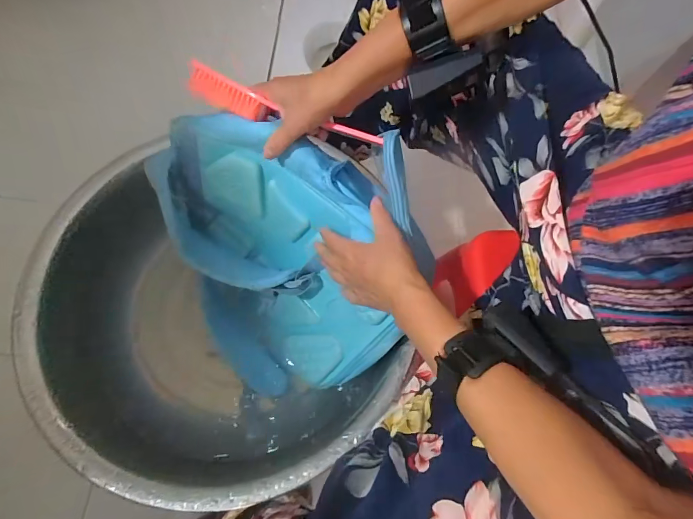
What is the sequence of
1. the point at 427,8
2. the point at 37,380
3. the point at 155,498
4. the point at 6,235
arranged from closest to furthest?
the point at 427,8, the point at 155,498, the point at 37,380, the point at 6,235

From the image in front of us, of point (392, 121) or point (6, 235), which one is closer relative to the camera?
point (392, 121)

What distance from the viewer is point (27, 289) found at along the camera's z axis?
531mm

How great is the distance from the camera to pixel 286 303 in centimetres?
59.4

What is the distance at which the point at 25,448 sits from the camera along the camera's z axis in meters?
0.659

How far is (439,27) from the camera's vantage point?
32.6cm

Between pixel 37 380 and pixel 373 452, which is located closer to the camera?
pixel 373 452

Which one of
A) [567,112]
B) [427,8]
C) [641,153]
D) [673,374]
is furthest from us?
[567,112]

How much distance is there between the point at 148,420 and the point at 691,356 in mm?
619

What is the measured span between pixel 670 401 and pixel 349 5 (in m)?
1.158

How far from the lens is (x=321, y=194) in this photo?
1.423 ft

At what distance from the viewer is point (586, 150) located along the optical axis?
379mm

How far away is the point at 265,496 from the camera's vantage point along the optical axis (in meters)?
0.452

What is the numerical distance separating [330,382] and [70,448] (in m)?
0.336

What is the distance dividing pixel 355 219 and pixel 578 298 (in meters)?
0.232

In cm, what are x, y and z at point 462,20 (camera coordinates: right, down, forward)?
(10.1, -20.9, 32.5)

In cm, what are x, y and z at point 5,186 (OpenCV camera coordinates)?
(-96.6, -20.7, 105.5)

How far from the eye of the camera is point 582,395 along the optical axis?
0.964 feet

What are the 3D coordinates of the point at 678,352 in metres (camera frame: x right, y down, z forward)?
(0.168, 0.047, 0.189)

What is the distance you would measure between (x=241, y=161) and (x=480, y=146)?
0.297 meters

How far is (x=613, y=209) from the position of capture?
24.7cm

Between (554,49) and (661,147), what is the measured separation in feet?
0.759

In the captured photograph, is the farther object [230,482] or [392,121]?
[392,121]
